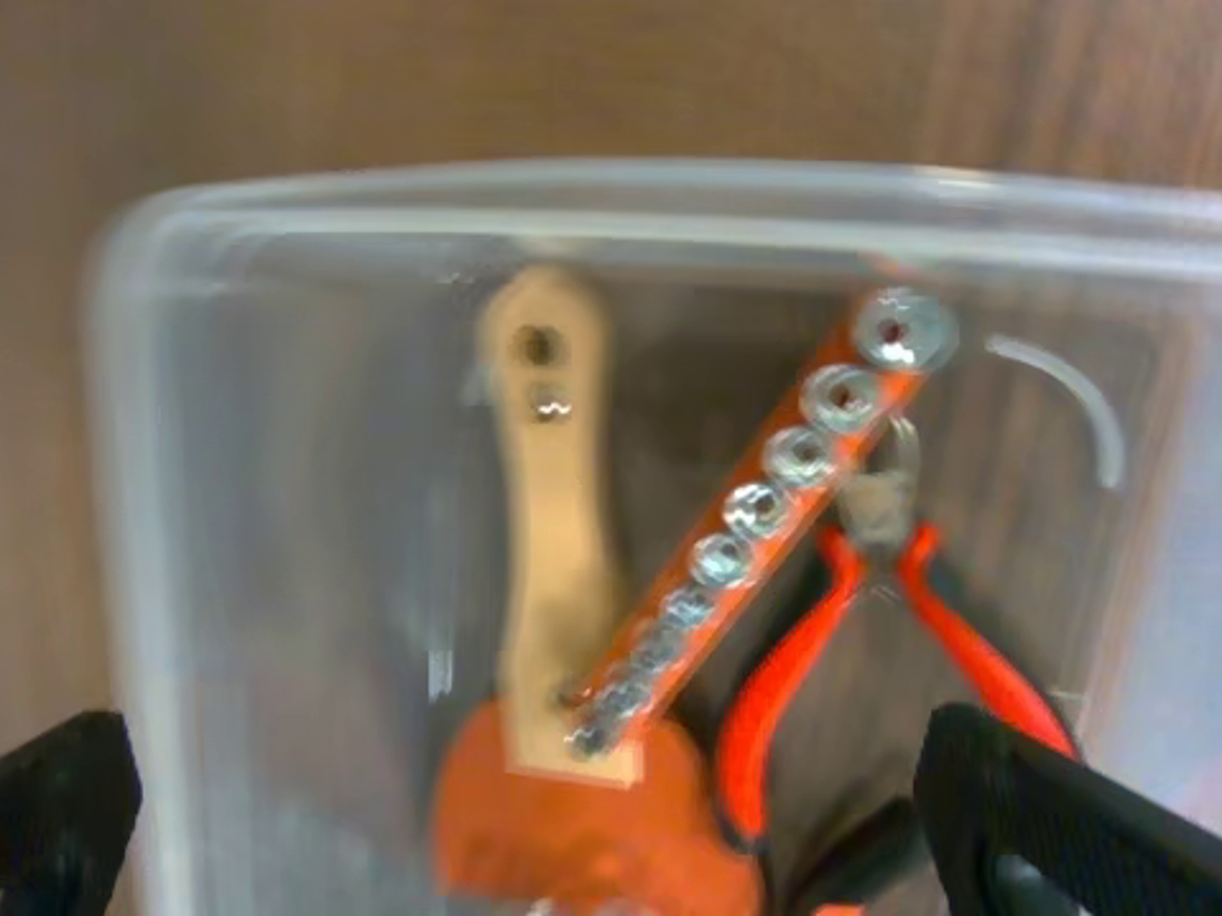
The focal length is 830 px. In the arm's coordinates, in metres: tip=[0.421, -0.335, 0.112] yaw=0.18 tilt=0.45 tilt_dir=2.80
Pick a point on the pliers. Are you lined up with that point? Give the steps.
Pliers: pixel (878, 549)
Going straight down, the gripper lands at: (693, 527)
Gap right in the image ~ 0.037 m
Gap up in the image ~ -0.008 m
Image right, in the arm's axes = (cos(yaw), sin(yaw)) = (cos(0.18), sin(0.18)) = (0.984, 0.179)
Image up, in the arm's axes = (-sin(yaw), cos(yaw)) = (-0.179, 0.984)
Move = gap right * image right + gap up * image up = 0.037 * (0.984, 0.179) + (-0.008) * (-0.179, 0.984) = (0.038, -0.001) m
Goal = tip + move = (0.421, -0.335) + (0.038, -0.001) = (0.459, -0.336) m
Distance to move = sqrt(0.038**2 + (-0.001)**2) = 0.038 m
Lined up (within 0.02 m)? 0.038 >= 0.02, so no
